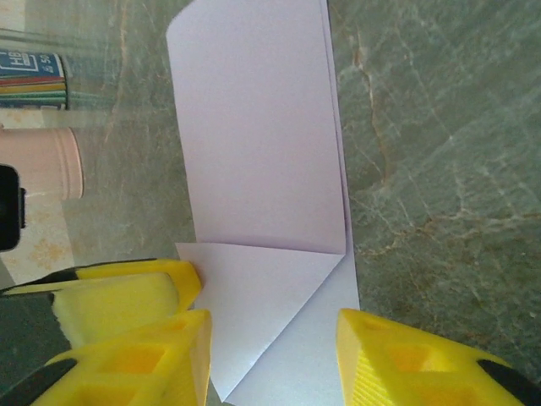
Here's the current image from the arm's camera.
* **the blue label at (15, 63) left/right of gripper:** left
* **forward distance from the fingertips along the gripper's axis to the blue label at (15, 63) (centimetres):** 31.3
* **remaining end effector advance to the paper at (252, 68) (centimetres):** 6.6
